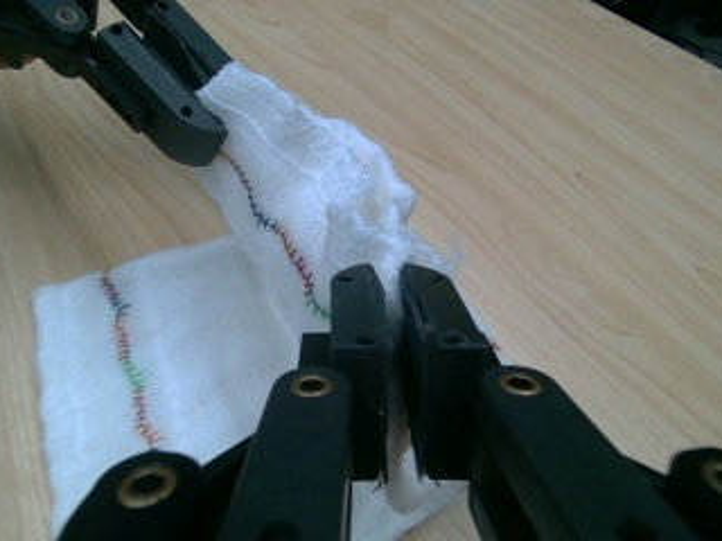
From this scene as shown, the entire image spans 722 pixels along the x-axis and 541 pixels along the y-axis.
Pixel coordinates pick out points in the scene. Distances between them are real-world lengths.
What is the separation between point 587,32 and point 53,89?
37.3cm

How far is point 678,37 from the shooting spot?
182.4 cm

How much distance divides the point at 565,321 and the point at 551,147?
0.12 m

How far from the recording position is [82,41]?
0.13 meters

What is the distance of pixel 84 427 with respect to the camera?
0.547 ft

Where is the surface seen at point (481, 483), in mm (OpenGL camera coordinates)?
(18, -32, -73)

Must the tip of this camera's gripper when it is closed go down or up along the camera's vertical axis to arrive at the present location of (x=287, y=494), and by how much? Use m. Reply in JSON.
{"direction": "down", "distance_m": 0.016}

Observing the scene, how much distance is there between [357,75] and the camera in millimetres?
315

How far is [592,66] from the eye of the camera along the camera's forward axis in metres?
0.34

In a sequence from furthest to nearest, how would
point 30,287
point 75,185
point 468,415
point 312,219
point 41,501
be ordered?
point 75,185, point 30,287, point 41,501, point 312,219, point 468,415

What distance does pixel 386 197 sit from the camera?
113 millimetres

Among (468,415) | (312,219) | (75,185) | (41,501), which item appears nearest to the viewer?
(468,415)

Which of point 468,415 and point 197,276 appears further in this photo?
point 197,276

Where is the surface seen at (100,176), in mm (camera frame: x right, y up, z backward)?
(-132, 47, -243)

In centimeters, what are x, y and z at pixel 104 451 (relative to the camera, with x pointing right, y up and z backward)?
(-8.7, -6.2, -16.3)

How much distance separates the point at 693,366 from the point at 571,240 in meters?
0.07

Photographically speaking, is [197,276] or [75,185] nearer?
[197,276]

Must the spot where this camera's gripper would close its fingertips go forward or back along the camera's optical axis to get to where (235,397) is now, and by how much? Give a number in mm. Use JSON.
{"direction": "forward", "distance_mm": 64}

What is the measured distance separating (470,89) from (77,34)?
245 mm

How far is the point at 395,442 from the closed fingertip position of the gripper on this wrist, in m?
0.03

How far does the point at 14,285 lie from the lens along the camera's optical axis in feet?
0.66

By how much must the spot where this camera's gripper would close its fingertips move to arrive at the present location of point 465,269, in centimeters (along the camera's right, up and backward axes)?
(4.2, 0.7, -11.4)

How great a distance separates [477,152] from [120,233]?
0.627 ft

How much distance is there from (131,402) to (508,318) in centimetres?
15.4

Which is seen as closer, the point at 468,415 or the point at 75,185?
the point at 468,415

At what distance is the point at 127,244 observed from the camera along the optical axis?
21.9 cm

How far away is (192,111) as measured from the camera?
5.24 inches
